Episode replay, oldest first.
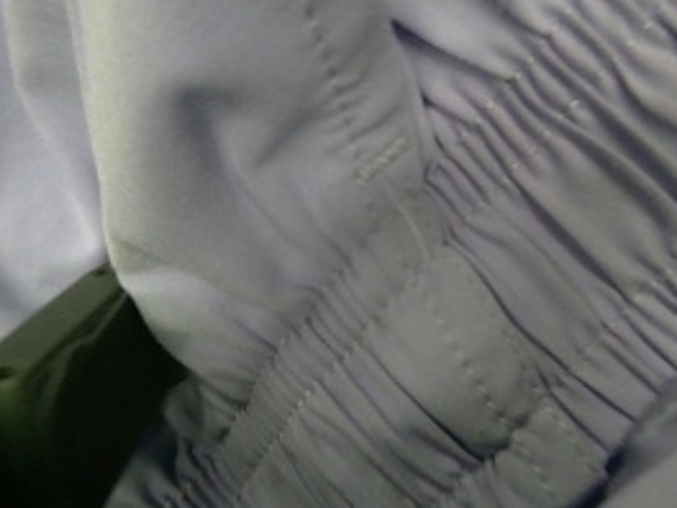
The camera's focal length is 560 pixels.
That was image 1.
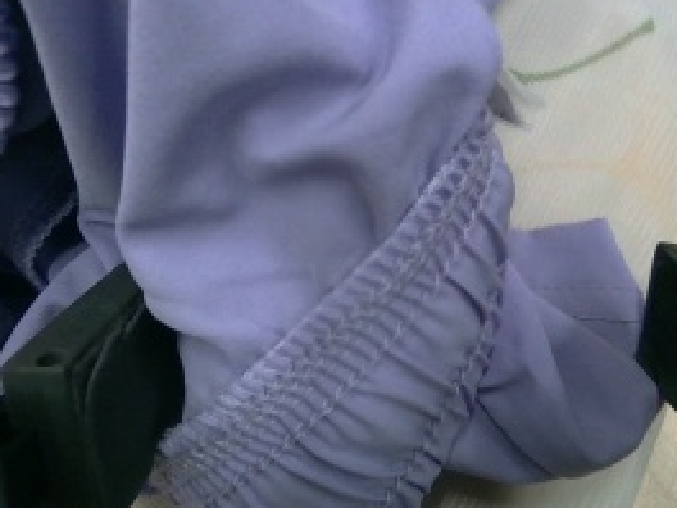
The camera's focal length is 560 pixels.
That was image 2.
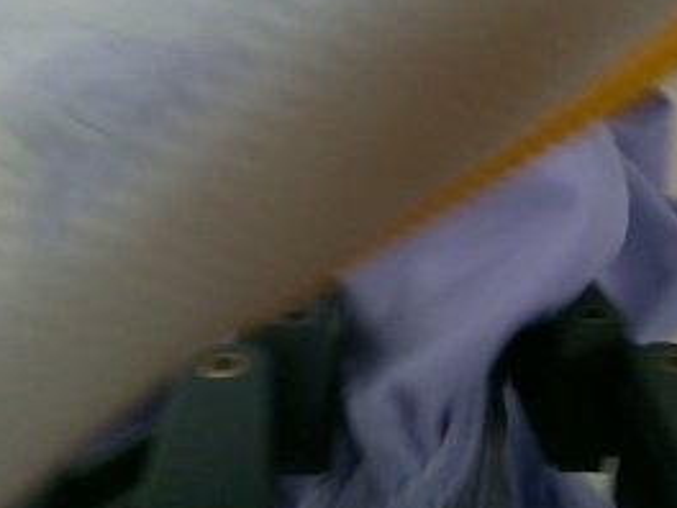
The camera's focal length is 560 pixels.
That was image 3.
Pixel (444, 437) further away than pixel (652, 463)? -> yes
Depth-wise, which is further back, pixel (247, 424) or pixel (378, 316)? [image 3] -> pixel (378, 316)
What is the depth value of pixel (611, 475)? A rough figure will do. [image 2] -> 4 inches
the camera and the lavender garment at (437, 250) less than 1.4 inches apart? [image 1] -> no
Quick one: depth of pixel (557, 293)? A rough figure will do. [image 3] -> 3 inches
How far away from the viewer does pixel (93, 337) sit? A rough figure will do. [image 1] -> 3 inches
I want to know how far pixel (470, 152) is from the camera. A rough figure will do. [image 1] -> 3 inches
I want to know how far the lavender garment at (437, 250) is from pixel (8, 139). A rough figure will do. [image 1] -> 3 inches
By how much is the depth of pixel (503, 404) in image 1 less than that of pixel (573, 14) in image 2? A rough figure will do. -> 3 inches
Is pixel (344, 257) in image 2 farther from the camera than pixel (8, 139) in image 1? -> no
